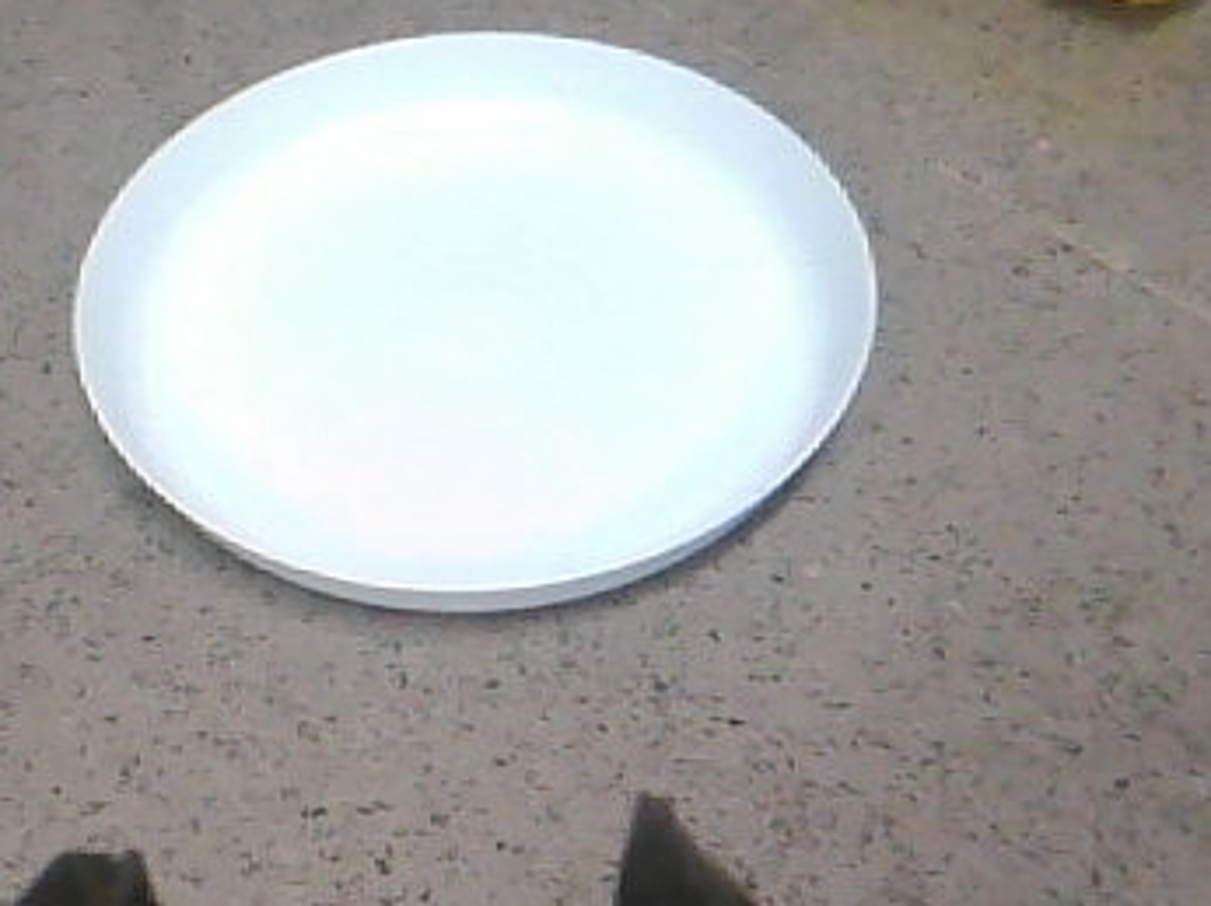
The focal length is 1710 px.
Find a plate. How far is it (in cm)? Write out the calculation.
Position in the image: (467, 320)
Edge pixels: (75, 323), (873, 323)
Apparent size = 873 - 75 = 798 px
Actual size ≈ 18.2 cm
Distance from the camera = focal length * actual size / apparent size = 1710 * 18.2 / 798 = 39.0 cm
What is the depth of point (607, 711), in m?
0.347
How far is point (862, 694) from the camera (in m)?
0.345
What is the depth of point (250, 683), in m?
0.358
